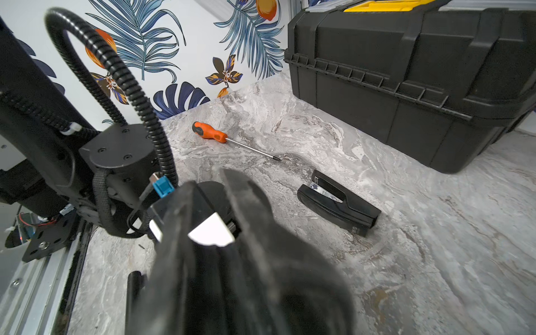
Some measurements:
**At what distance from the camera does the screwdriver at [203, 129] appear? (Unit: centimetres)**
Around 46.3 cm.

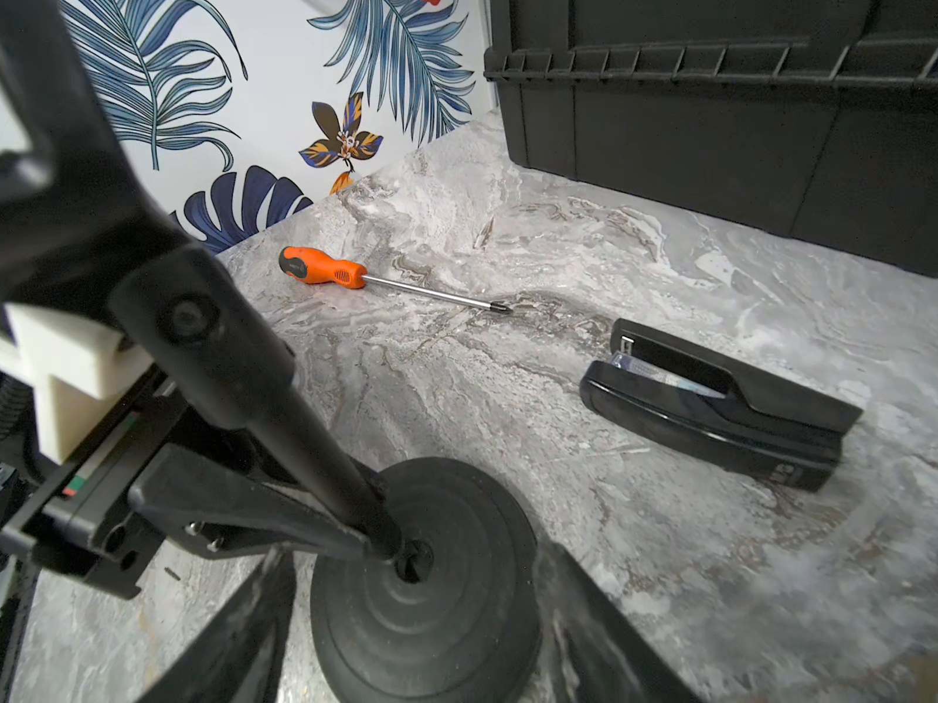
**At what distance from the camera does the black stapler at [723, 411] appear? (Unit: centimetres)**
Around 18.0 cm.

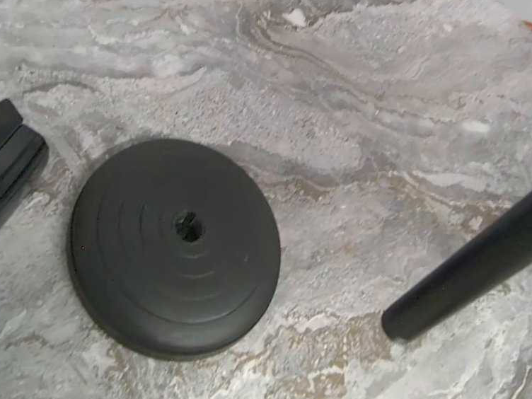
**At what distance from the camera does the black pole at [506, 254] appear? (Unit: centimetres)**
Around 14.2 cm.

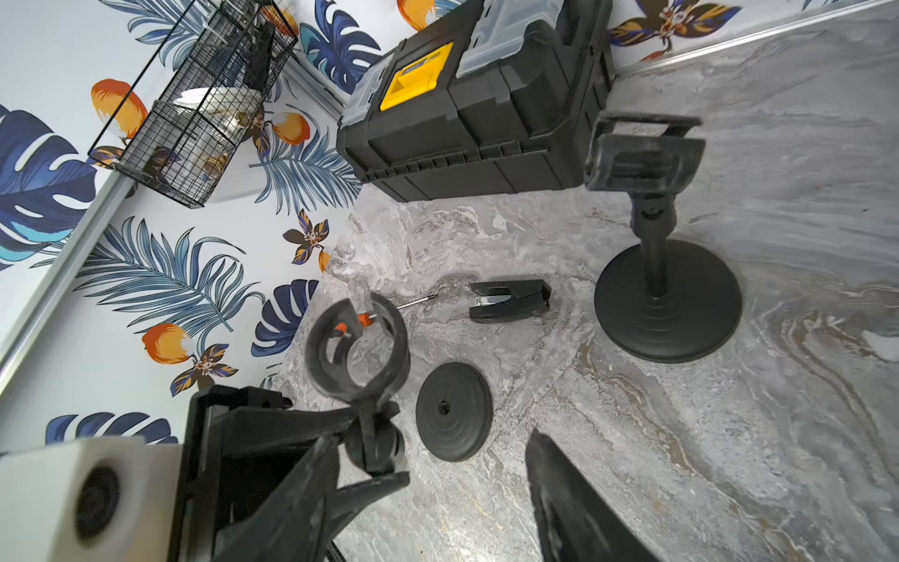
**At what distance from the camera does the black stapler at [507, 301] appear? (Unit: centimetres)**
Around 39.0 cm.

